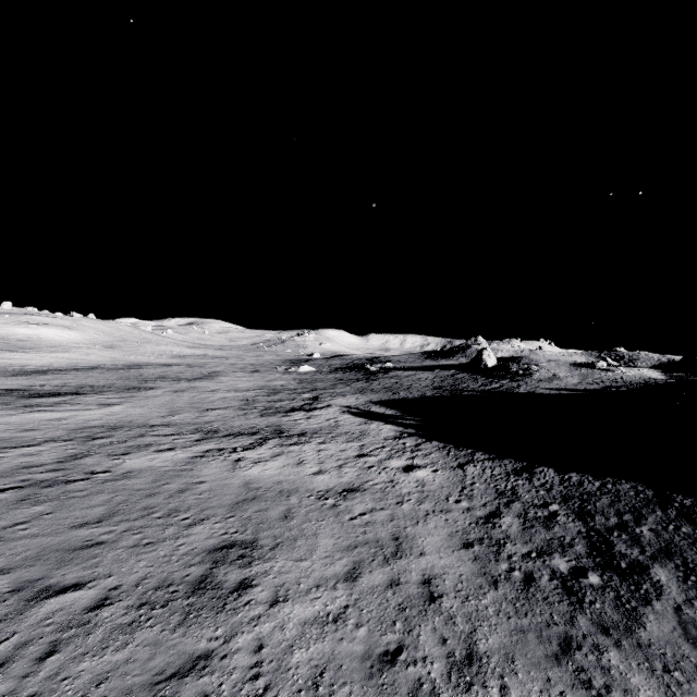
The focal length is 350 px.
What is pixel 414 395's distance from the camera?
4084cm

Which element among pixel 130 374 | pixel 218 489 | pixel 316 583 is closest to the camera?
pixel 316 583

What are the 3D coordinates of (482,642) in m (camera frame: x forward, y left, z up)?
(7.99, -3.08, -6.73)

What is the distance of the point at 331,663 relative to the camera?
7223 mm

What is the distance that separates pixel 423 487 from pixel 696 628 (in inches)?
371

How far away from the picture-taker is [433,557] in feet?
36.5

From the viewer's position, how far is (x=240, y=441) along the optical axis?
71.7ft

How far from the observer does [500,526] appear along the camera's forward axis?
13.3 meters

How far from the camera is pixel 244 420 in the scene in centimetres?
2722

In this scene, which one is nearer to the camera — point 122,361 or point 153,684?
point 153,684

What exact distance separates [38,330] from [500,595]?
9105 cm

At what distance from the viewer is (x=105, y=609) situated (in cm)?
817

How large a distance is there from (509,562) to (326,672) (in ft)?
22.6

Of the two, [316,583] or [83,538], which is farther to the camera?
[83,538]

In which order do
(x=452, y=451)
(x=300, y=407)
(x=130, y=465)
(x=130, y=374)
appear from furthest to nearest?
(x=130, y=374), (x=300, y=407), (x=452, y=451), (x=130, y=465)

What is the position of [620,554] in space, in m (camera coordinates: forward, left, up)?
(11.57, -9.02, -6.85)

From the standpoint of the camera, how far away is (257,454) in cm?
1967

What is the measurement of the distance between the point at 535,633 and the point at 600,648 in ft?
4.46

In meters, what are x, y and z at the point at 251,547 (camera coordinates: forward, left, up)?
(11.01, 3.08, -6.28)

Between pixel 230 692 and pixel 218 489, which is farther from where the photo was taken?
pixel 218 489

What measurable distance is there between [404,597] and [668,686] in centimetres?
548

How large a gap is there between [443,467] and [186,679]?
15085 mm

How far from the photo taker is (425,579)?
1002cm
